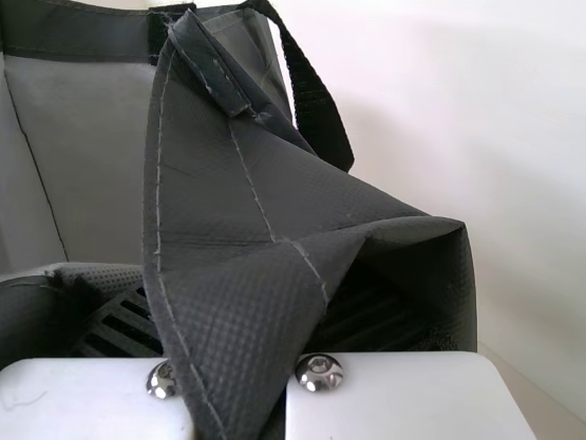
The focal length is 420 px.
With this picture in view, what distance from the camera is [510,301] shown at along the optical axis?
1.136 ft

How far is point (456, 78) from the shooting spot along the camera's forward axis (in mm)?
288

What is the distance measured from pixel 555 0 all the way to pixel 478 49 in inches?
2.18

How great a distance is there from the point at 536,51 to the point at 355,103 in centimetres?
19.4

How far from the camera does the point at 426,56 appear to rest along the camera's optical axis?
0.998 feet

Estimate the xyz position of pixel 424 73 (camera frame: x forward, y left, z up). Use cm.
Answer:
(31.2, -10.0, 11.2)

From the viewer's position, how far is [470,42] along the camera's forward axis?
265 millimetres

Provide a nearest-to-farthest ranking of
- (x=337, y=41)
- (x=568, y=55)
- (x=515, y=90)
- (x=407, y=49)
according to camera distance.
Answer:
1. (x=568, y=55)
2. (x=515, y=90)
3. (x=407, y=49)
4. (x=337, y=41)

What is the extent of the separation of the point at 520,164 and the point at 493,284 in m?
0.124

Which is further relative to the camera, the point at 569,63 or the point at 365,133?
the point at 365,133

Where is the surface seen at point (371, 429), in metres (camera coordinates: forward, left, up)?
(0.059, -0.011, -0.030)

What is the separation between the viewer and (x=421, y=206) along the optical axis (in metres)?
0.391

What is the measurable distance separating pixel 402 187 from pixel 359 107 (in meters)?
0.089

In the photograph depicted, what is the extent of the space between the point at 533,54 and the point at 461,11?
0.056m

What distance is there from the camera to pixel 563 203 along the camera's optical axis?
0.855 feet

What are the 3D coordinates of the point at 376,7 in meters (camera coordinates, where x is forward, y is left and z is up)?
(0.325, -0.066, 0.168)

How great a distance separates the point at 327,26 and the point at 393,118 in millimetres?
110

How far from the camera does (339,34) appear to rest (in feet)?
1.249

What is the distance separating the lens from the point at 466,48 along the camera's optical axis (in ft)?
0.884

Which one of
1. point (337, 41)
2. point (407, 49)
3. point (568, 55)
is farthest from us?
point (337, 41)

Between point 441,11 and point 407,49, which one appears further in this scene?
point 407,49

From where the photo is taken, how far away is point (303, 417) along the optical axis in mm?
61

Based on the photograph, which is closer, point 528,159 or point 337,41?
point 528,159
